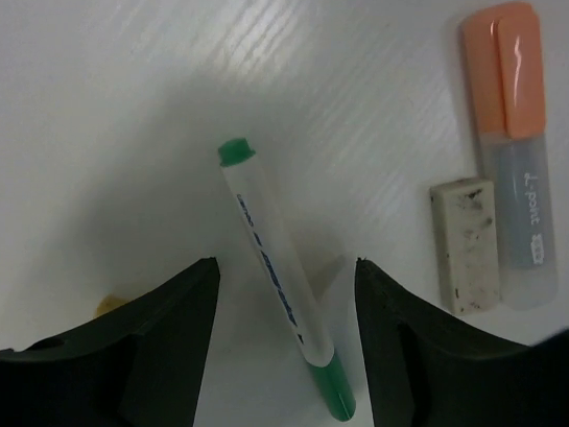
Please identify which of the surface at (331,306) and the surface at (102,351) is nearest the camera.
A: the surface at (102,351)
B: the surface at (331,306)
A: the surface at (102,351)
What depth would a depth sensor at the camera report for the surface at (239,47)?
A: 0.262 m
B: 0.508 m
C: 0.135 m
C: 0.135 m
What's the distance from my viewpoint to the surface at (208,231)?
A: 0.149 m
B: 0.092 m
A: 0.149 m
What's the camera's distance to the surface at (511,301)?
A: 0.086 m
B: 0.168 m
B: 0.168 m
